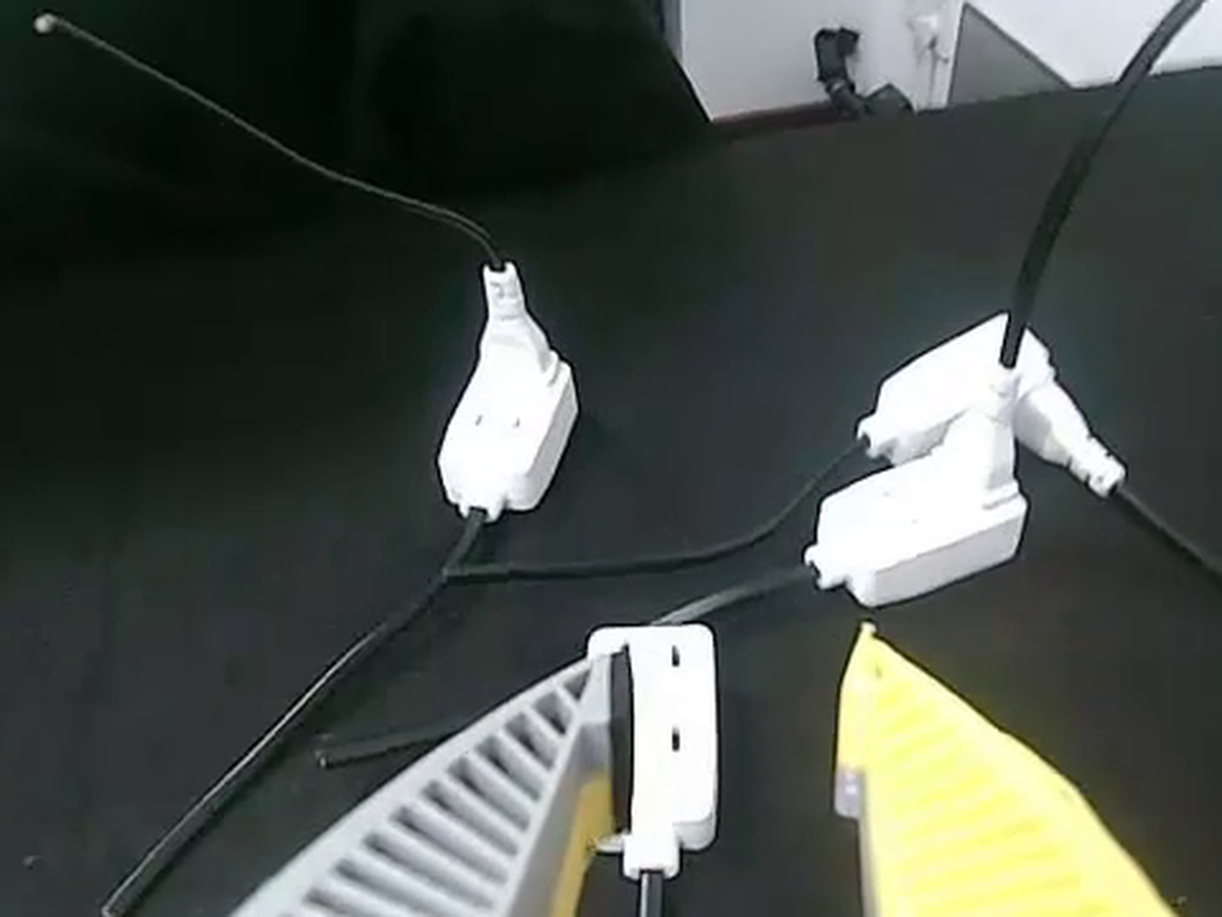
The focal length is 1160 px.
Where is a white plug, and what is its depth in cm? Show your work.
Location: (505, 436)
Edges: (486, 516), (535, 321)
Apparent size = √((535 - 486)² + (516 - 321)²) = 201 px
Actual size ≈ 5.7 cm
Distance from the camera = focal length × actual size / apparent size = 1160 × 5.7 / 201 = 32.9 cm
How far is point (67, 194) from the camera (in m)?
0.386
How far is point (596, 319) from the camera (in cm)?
38.6
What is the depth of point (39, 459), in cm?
34.7
